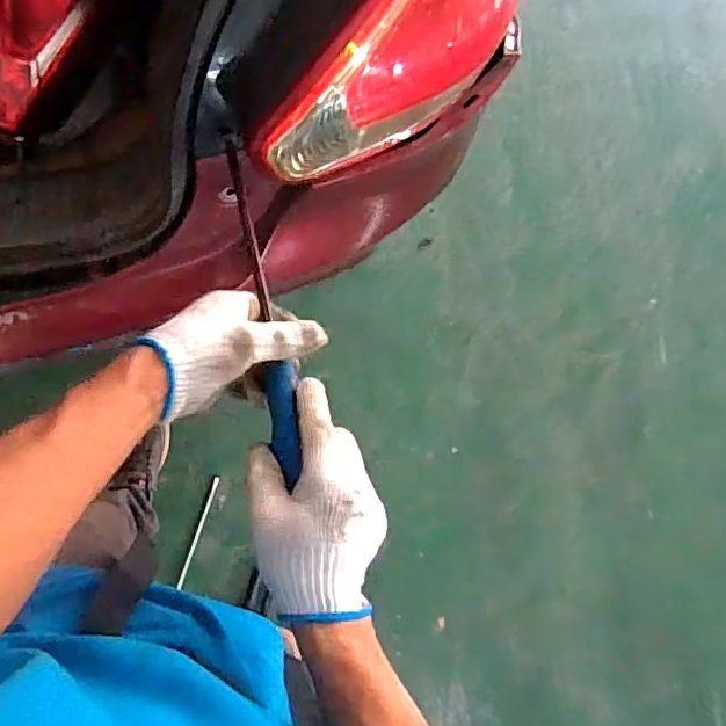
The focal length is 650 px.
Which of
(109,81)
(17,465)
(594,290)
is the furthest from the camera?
(594,290)

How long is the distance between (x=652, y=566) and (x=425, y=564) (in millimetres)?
571

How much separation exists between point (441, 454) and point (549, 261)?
532 mm

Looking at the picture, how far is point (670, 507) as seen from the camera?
1636 millimetres

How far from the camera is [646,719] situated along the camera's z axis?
5.096ft

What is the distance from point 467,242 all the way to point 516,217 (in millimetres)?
138

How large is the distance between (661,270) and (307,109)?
1358 millimetres

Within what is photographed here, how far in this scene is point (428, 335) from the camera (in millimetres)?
1499

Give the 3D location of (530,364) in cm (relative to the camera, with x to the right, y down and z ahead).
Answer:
(36.3, -0.3, 154.5)

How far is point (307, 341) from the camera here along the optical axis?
499 mm

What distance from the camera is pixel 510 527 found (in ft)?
4.899

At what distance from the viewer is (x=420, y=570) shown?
1.385m

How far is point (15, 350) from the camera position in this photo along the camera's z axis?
28.68 inches

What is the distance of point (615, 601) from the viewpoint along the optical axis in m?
1.592

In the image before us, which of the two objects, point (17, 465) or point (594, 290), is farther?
point (594, 290)

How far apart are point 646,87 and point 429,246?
68.5 cm

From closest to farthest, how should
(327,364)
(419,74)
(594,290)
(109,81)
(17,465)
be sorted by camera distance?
(17,465) < (419,74) < (109,81) < (327,364) < (594,290)

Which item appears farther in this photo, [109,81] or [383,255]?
[383,255]

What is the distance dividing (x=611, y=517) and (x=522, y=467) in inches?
10.34

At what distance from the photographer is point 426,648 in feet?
4.428

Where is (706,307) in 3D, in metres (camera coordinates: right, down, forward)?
(0.833, -0.146, 1.762)

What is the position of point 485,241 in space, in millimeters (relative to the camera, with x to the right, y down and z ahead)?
(275, -289, 1572)

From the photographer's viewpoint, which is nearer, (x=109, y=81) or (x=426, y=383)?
(x=109, y=81)
